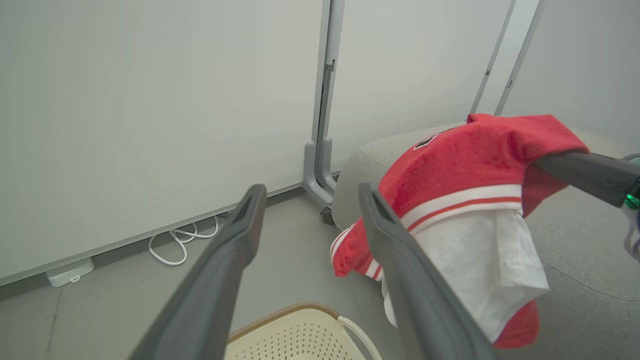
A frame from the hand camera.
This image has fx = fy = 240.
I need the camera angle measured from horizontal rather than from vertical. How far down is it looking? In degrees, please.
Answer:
About 32°.
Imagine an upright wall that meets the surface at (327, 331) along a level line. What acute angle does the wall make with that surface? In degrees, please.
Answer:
About 11°.
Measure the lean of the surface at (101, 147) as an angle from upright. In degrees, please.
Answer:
About 0°.
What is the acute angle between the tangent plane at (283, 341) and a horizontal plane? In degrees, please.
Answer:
About 83°.
